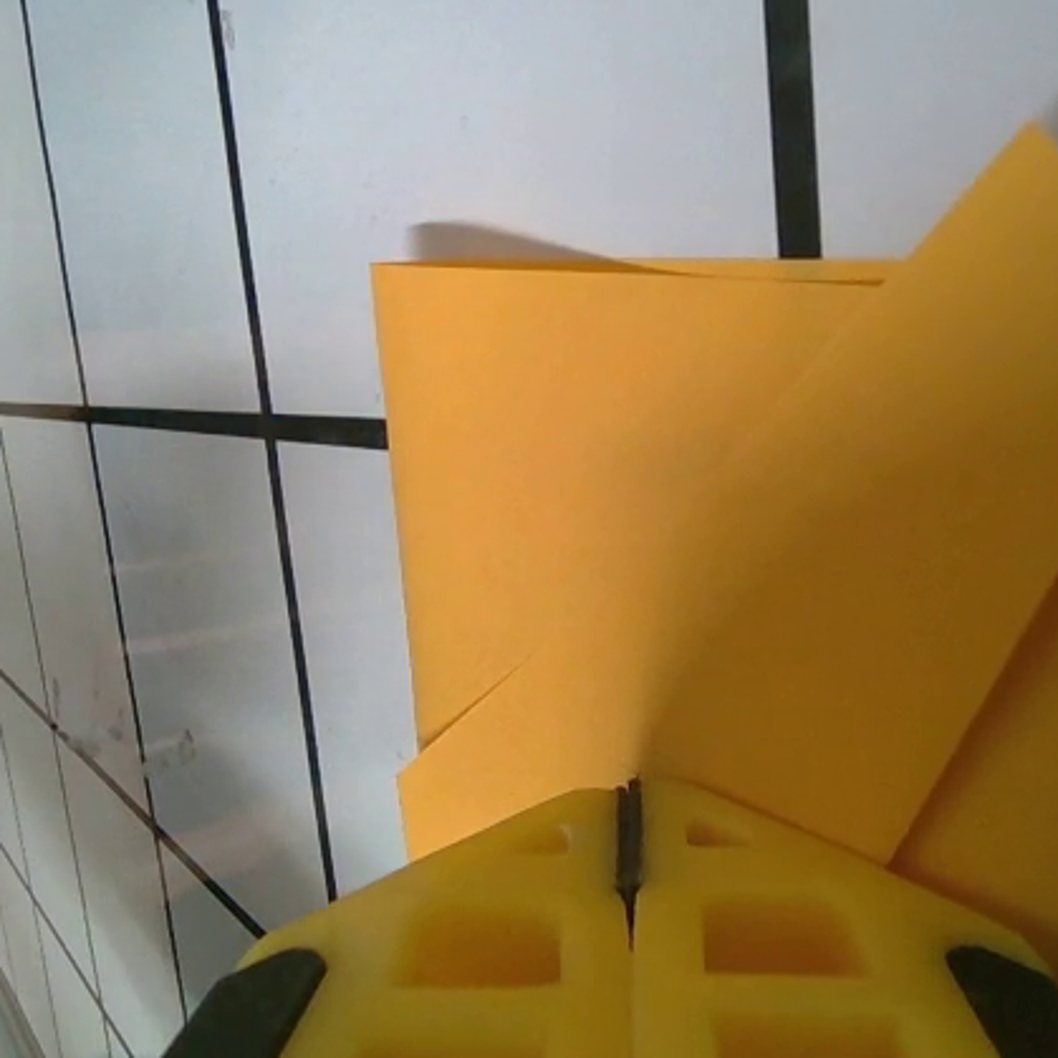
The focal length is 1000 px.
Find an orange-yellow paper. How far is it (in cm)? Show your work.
Location: (867, 551)
Endpoints: (701, 463), (957, 742)
Size in pixels = sqrt((957 - 701)**2 + (742 - 463)**2) = 379 px
True size ~ 2.9 cm
Distance from the camera = focal length * true size / size in pixels = 1000 * 2.9 / 379 = 7.7 cm
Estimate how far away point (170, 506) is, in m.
0.19
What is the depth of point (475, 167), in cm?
10.1
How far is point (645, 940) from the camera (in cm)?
6.4
